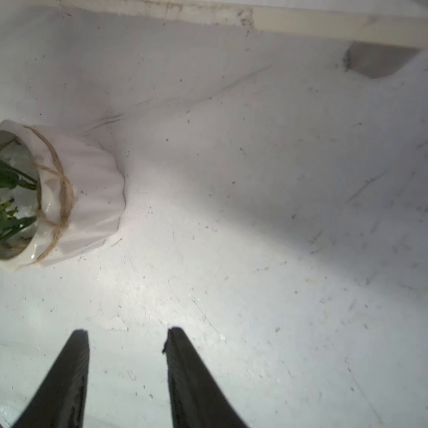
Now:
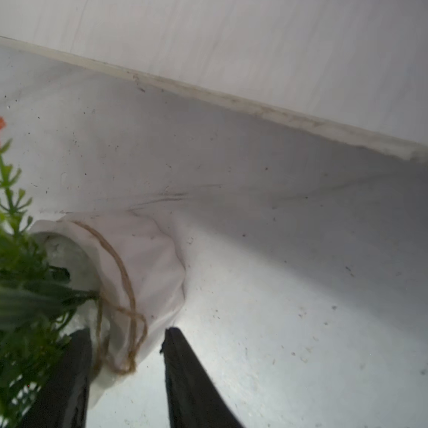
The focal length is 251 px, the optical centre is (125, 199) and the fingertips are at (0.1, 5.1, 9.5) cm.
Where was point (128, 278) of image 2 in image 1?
[58, 158]
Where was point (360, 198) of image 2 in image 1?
[247, 90]
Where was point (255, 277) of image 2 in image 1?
[176, 172]
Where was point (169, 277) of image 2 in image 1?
[104, 175]
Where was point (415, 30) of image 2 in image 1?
out of view
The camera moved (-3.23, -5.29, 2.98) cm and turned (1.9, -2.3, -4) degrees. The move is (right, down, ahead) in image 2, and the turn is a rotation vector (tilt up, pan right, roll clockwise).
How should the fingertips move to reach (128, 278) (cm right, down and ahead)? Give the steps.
Match in image 1: (58, 158)
Lens distortion: small
With the camera's turn undone = (58, 158) rotated by (-1.9, 2.3, 4) degrees = (72, 163)
Disparity in y = 163 − 278 = -115 px
Pixels from centre = 163 − 199 = -36 px
Depth = (focal length × move down − pixels from centre × move ahead) / disparity = (251 × (-5.29) − (-36) × 2.98) / (-115) = (-1327.79 − (-107.28)) / (-115) = -1220.51 / (-115) = 10.6 cm
Right of the camera ≈ 0.1 cm
Down from the camera ≈ 3.1 cm
From the fingertips = (right, down, depth) − fingertips = (0.1, 3.1, 10.6) − (0.1, 5.1, 9.5) = (0.0, -2.0, 1.1) cm
Between the fingers? no
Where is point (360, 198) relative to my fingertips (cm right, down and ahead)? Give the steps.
Match in image 1: (247, 90)
Lens distortion: small
With the camera's turn undone = (247, 90) rotated by (-1.9, 2.3, 4) degrees = (265, 107)
Disparity in x = 265 − 360 = -95 px
Pixels from centre = 265 − 125 = 140 px
Depth = (focal length × move right − pixels from centre × move ahead) / disparity = (251 × (-3.23) − 140 × 2.98) / (-95) = (-810.73 − 417.2) / (-95) = -1227.93 / (-95) = 12.9 cm
Right of the camera = (x − centre x) × depth / focal length = (360 − 125) × 12.9 / 251 = 12.1 cm
Down from the camera = (y − centre y) × depth / focal length = (198 − 199) × 12.9 / 251 = -0.1 cm
From the fingertips = (right, down, depth) − fingertips = (12.1, -0.1, 12.9) − (0.1, 5.1, 9.5) = (12.0, -5.2, 3.4) cm
Between the fingers? no
